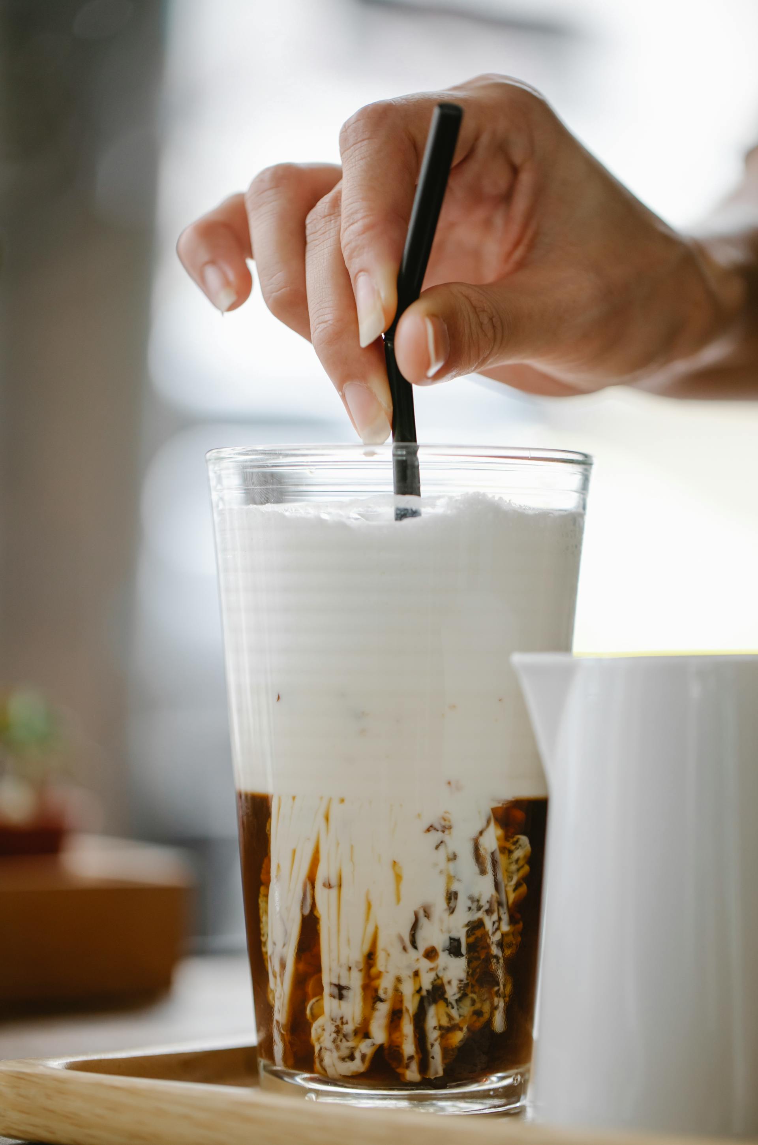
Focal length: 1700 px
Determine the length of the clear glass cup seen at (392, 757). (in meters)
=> approx. 0.145 metres
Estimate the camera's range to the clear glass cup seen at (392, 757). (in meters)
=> approx. 0.367 metres
